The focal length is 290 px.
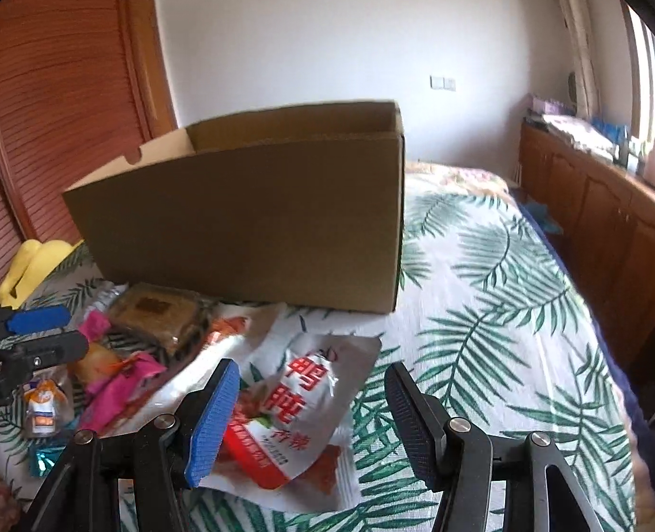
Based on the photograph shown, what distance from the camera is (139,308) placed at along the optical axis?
201mm

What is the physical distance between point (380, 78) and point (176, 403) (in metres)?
1.999

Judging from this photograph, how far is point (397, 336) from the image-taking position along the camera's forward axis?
0.613 ft

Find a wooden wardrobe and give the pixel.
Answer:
(56, 92)

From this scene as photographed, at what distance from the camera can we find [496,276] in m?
0.225

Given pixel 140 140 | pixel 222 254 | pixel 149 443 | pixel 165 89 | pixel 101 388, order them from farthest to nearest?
pixel 165 89, pixel 140 140, pixel 222 254, pixel 101 388, pixel 149 443

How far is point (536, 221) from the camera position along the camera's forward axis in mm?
1304

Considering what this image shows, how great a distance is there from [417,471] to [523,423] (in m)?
0.104

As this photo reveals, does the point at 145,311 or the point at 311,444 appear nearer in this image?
the point at 311,444

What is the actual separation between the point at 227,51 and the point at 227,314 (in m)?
2.140

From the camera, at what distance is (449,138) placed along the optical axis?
1.750 m

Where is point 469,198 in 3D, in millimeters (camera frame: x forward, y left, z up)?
(351, -188, 92)

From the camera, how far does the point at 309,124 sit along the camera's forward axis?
0.345 metres

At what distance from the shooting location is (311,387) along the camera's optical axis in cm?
13.3

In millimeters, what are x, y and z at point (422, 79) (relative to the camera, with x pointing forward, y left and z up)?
(1549, -622, 1205)

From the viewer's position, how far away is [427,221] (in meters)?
0.310

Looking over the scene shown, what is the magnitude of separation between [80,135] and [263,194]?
1064 mm

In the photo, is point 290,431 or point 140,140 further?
point 140,140

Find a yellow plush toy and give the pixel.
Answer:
(32, 264)
